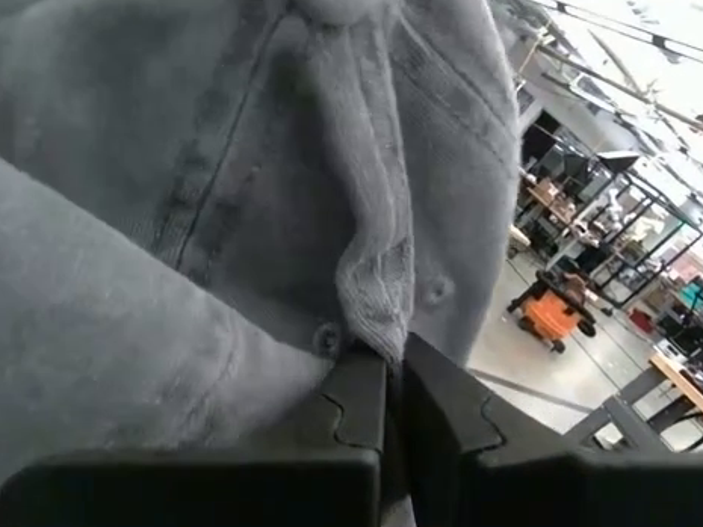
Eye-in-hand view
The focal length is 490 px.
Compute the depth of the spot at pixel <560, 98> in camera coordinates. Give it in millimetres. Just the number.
5422
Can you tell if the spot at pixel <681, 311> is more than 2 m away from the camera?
Yes.
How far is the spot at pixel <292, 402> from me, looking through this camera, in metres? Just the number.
0.098
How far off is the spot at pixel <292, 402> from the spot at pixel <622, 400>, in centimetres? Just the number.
275.2
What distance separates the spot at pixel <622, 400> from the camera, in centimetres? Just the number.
240.9
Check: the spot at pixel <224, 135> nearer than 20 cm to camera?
Yes.
